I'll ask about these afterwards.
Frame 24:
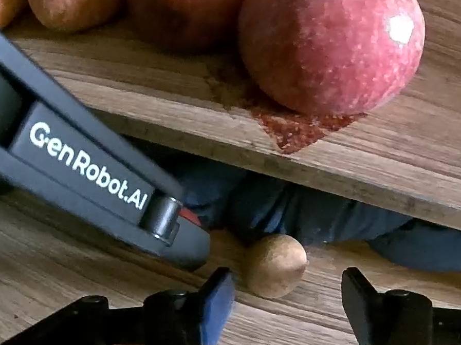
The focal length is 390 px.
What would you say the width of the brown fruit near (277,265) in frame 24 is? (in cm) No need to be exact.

3 centimetres

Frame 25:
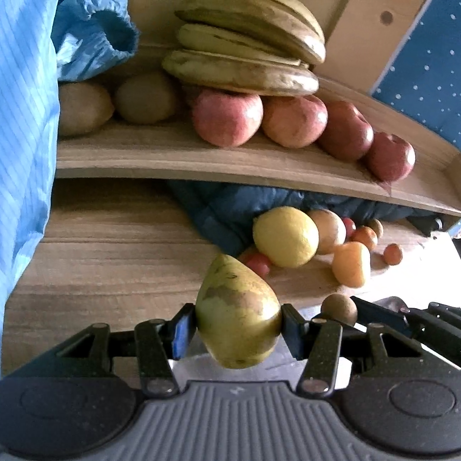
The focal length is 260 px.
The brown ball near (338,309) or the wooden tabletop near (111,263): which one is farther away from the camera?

the wooden tabletop

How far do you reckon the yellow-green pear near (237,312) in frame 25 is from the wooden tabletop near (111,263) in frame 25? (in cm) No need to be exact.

14 centimetres

